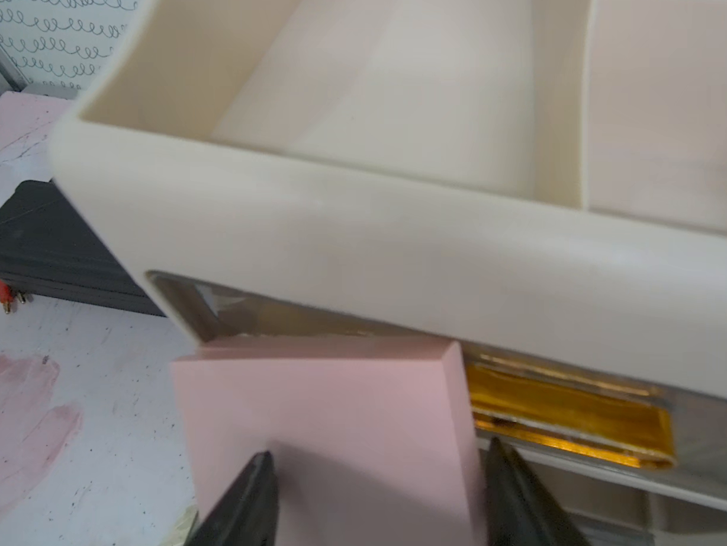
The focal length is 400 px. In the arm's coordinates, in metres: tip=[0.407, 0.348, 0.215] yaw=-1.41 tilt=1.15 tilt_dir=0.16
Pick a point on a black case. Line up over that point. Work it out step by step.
Black case: pixel (38, 245)
Where the gripper would land: (380, 472)
Error right in the picture: about -0.245 m
Error up in the picture: about 0.156 m
Picture right, in the arm's axes = (cos(yaw), sin(yaw)) = (cos(-1.41), sin(-1.41)) = (0.160, -0.987)
Picture up, in the arm's axes = (-sin(yaw), cos(yaw)) = (0.987, 0.160)
Move = error right * picture right + error up * picture up = -0.245 * (0.160, -0.987) + 0.156 * (0.987, 0.160) = (0.115, 0.267) m
New position = tip + move = (0.407, 0.348) + (0.115, 0.267) = (0.522, 0.615) m
Length of the move = sqrt(0.115^2 + 0.267^2) = 0.291 m
Lined up to begin with (within 0.02 m)? 0.291 >= 0.02, so no
